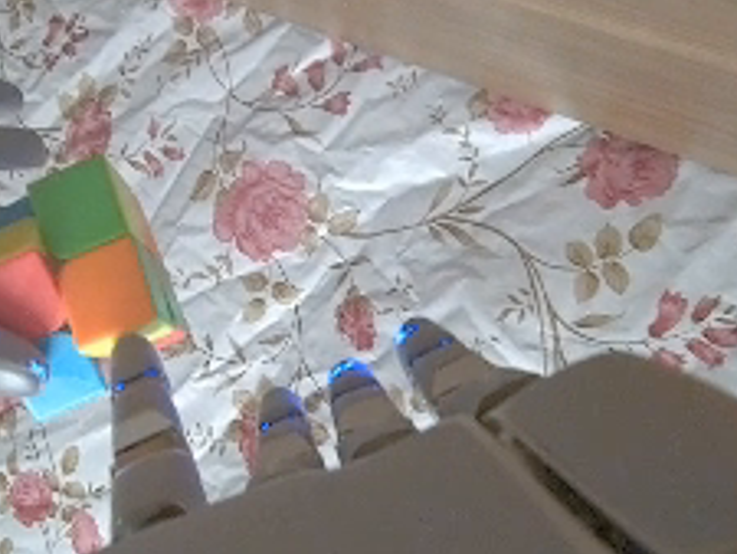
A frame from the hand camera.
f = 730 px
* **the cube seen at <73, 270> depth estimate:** 7.8 inches
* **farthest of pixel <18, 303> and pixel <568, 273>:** pixel <568, 273>
